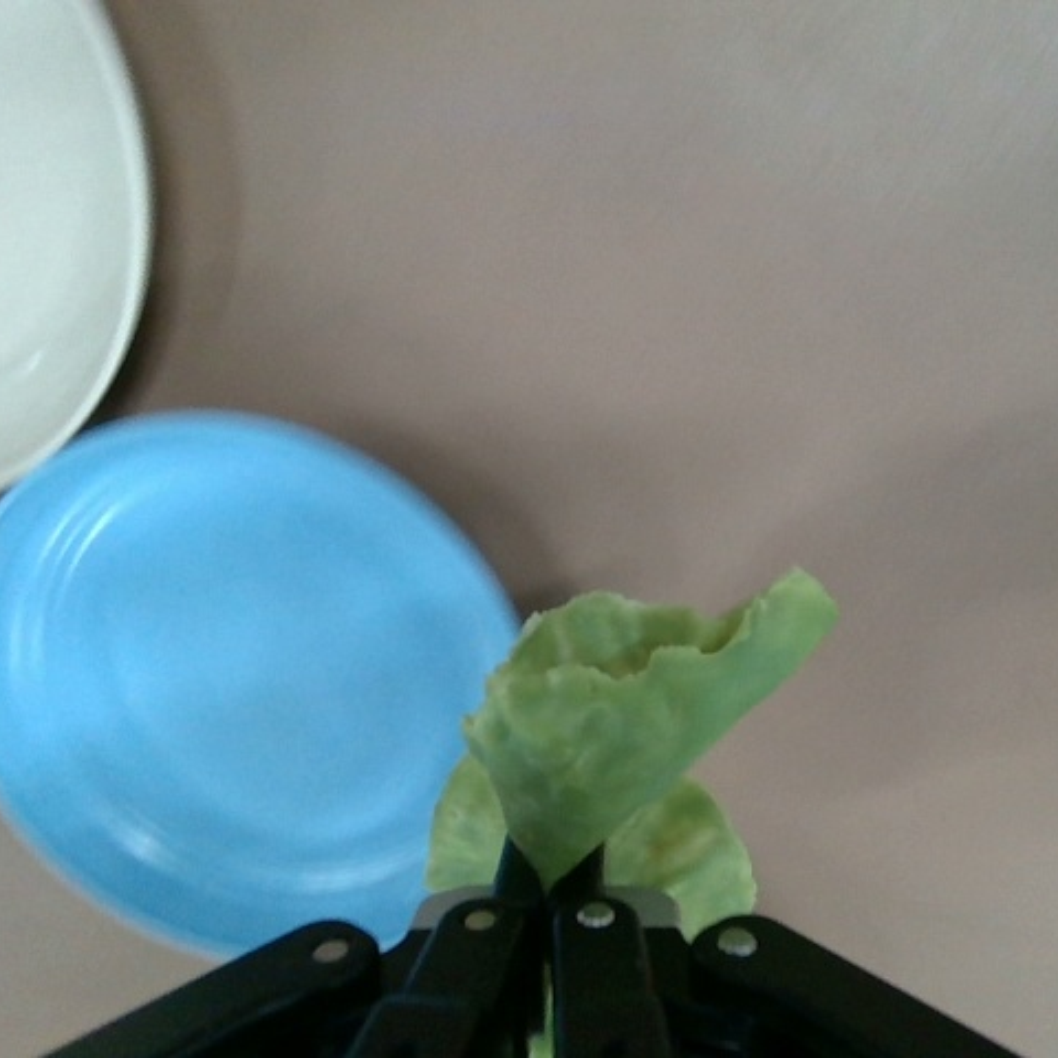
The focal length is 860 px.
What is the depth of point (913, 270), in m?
0.241
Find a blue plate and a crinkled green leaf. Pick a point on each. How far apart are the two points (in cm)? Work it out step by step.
Blue plate: pixel (225, 640), depth ≈ 28.6 cm
Crinkled green leaf: pixel (613, 693), depth ≈ 14.1 cm
Gap in the image plane ≈ 13.2 cm
Depth gap = 28.6 - 14.1 = 14.5 cm
Straight-line distance = √(gap in the image plane² + depth gap²) = √(13.2² + 14.5²) = 19.6 cm
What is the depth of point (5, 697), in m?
0.297
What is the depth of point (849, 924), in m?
0.311
